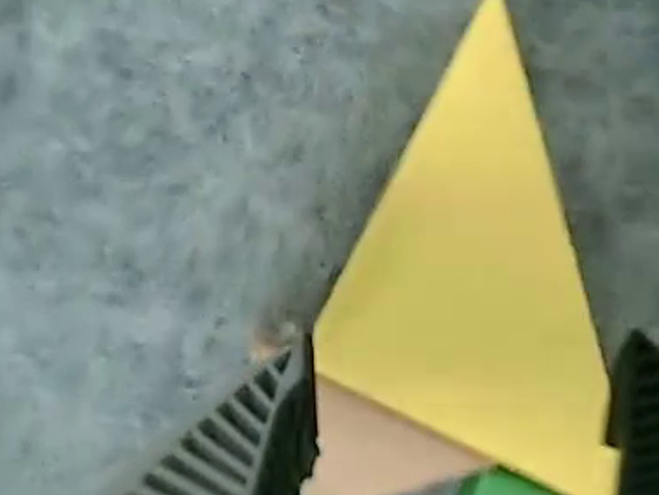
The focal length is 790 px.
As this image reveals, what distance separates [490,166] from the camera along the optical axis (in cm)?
13.2

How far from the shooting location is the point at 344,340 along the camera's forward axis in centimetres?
13.9

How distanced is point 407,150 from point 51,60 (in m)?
0.063

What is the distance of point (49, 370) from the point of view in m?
0.152

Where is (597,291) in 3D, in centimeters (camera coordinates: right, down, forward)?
(4.7, 0.8, 13.5)

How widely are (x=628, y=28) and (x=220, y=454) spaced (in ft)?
0.305

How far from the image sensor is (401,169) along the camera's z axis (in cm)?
13.4

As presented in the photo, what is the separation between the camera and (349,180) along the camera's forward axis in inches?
5.56

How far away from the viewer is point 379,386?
13.9cm

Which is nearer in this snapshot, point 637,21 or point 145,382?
point 637,21

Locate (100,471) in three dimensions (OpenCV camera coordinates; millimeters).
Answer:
(-44, 43, 155)

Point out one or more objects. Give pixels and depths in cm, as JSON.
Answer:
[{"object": "large yellow triangle", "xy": [478, 298], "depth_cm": 13.6}]

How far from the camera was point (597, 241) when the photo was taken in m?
0.133

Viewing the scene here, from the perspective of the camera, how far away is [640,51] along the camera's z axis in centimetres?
12.7

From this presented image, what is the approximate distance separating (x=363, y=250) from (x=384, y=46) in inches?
1.39

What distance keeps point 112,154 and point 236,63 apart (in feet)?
0.090
